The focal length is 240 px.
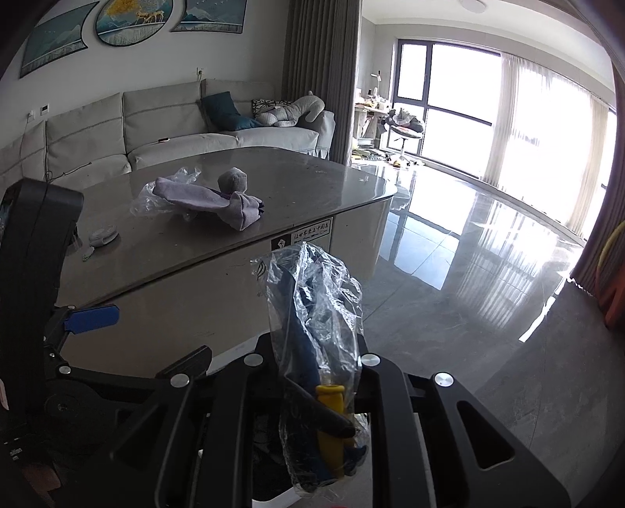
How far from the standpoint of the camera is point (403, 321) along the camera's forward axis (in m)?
0.740

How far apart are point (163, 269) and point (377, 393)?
25.0 cm

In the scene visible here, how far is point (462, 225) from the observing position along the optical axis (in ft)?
5.002

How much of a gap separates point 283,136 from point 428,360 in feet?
5.642

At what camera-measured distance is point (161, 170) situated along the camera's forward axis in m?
0.585

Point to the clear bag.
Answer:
(313, 313)

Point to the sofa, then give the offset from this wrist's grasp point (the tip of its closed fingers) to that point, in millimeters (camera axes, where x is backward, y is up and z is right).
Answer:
(176,129), offset (-1374, 1060, -1093)

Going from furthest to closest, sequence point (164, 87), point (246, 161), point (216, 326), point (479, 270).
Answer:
point (164, 87)
point (479, 270)
point (246, 161)
point (216, 326)

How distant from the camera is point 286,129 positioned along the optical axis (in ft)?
5.619

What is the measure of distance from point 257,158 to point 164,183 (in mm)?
434

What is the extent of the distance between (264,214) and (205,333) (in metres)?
0.198

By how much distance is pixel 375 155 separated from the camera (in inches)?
123.42

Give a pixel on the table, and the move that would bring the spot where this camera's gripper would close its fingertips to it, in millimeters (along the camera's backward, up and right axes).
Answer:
(313, 188), offset (-342, 175, 1)

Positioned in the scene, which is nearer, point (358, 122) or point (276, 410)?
point (276, 410)

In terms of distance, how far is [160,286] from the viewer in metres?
0.233

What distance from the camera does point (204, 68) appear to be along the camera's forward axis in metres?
1.607

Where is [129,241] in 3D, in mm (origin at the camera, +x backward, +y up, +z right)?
(-268, 22, -260)

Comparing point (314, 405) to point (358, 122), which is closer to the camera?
point (314, 405)

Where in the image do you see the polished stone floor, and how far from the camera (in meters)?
(449, 293), 0.871 meters

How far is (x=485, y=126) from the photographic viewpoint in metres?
2.415

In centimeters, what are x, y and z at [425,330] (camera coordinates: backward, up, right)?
(-70.5, -24.1, 37.4)
